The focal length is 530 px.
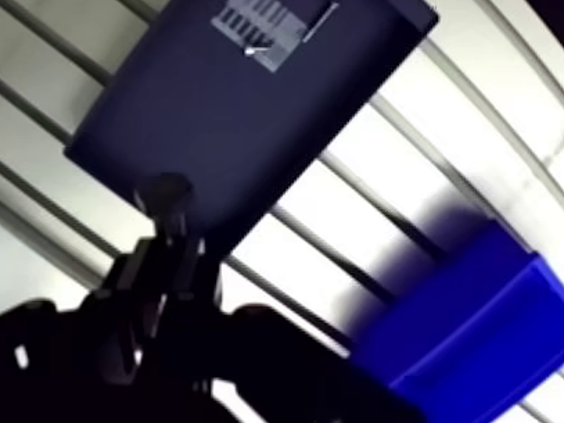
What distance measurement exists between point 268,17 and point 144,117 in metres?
0.10

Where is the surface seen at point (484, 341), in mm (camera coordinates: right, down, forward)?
(168, 108, 409)

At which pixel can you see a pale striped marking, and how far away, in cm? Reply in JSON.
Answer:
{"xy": [257, 18], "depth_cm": 30.5}

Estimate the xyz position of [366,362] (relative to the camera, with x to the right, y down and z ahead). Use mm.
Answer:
(62, 111, 376)

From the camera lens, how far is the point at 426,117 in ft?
1.12

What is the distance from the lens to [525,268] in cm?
30.7

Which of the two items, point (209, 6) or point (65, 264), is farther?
point (65, 264)

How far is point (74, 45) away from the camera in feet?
1.03

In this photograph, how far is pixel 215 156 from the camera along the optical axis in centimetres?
34.0

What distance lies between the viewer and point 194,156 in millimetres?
339

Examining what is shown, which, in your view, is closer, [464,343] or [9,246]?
[9,246]

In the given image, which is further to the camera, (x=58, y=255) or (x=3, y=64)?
(x=58, y=255)

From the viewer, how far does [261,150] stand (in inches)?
13.37

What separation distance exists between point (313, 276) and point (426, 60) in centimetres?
17.2

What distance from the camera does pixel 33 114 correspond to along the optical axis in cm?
32.9

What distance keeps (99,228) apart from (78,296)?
0.05 meters

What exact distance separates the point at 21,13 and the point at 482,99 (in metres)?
0.32

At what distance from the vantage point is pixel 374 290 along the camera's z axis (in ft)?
1.31
